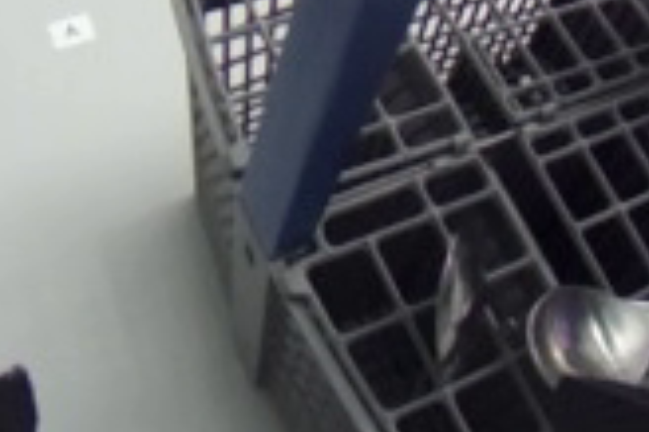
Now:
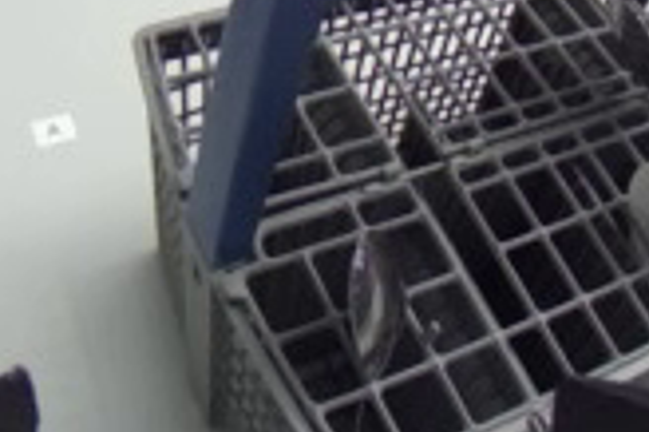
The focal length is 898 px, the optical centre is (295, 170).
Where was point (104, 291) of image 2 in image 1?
[138, 244]
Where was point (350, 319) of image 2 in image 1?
[421, 314]
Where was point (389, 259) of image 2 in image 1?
[461, 244]
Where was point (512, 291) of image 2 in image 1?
[589, 274]
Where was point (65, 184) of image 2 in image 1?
[94, 118]
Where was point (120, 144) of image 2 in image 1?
[150, 80]
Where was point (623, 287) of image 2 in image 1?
out of view
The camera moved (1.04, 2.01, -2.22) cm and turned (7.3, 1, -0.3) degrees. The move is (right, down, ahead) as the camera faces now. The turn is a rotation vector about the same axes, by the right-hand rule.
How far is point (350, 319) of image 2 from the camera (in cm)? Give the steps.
Match in image 1: (421, 314)
Lens distortion: small
Without the rotation = (421, 314) rotated by (-7.3, -1, 0.3) degrees = (407, 435)
Shift in y = 435 - 319 = 116 px
Pixels from centre = 435 - 170 = 265 px
Depth = (focal length * move down - pixels from centre * move ahead) / shift = (898 * 2.01 - 265 * (-2.22)) / 116 = (1804.98 - (-588.3)) / 116 = 2393.28 / 116 = 20.6 cm
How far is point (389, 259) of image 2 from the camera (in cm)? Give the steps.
Match in image 1: (461, 244)
Lens distortion: small
Without the rotation = (461, 244) rotated by (-7.3, -1, 0.3) degrees = (447, 361)
Shift in y = 361 - 259 = 102 px
Pixels from centre = 361 - 170 = 191 px
Depth = (focal length * move down - pixels from centre * move ahead) / shift = (898 * 2.01 - 191 * (-2.22)) / 102 = (1804.98 - (-424.02)) / 102 = 2229 / 102 = 21.9 cm
